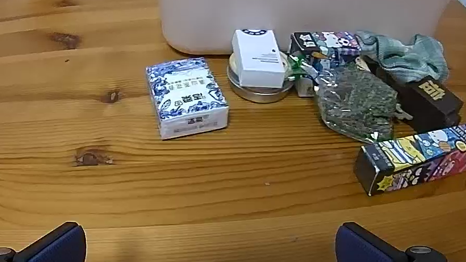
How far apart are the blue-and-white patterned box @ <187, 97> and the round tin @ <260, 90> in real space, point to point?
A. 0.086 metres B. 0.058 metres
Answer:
B
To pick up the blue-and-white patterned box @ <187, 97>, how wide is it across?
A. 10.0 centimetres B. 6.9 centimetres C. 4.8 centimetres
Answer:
C
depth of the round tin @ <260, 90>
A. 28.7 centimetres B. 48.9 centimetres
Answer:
A
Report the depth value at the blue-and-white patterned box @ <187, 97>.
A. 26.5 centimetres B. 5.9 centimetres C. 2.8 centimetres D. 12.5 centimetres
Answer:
A
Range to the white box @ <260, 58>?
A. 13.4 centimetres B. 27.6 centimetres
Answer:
B
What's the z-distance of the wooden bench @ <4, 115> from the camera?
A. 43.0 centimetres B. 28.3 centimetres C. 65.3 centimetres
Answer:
B
